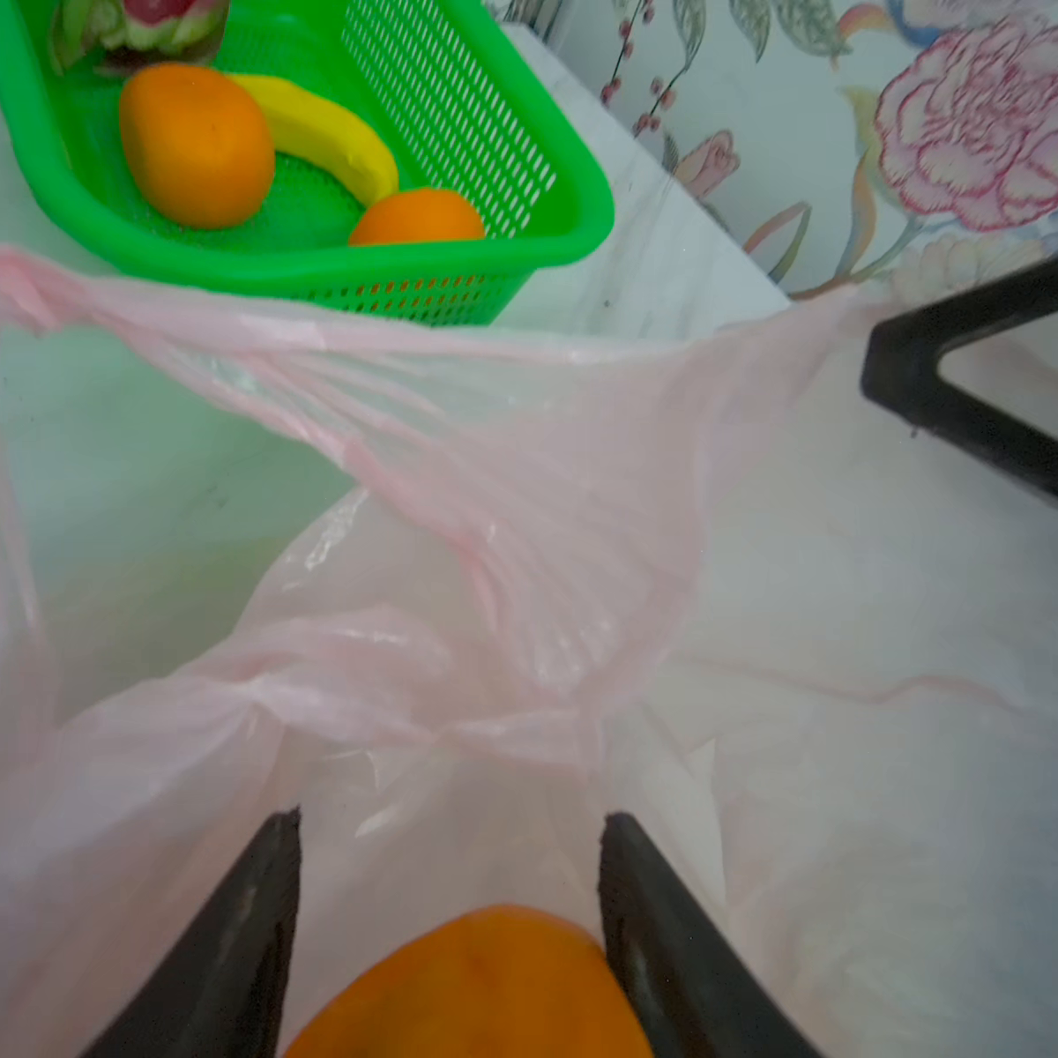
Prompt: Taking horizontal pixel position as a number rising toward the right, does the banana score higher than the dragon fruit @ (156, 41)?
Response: Yes

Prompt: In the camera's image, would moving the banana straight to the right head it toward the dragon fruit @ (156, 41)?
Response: No

